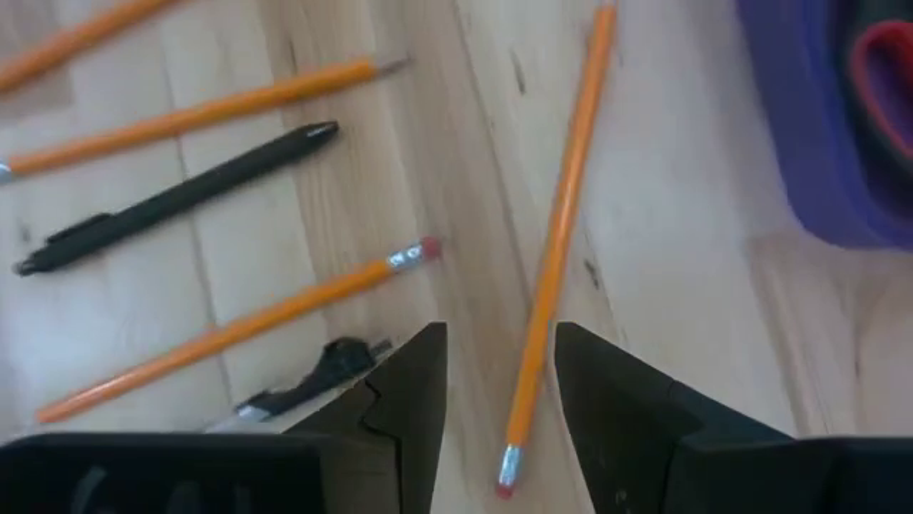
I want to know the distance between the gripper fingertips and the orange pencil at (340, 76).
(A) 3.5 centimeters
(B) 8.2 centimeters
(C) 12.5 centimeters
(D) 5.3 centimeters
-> C
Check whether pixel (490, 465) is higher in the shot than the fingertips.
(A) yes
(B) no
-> B
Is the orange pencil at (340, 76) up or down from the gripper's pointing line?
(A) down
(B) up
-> B
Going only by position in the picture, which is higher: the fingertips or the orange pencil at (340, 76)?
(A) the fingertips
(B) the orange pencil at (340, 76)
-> B
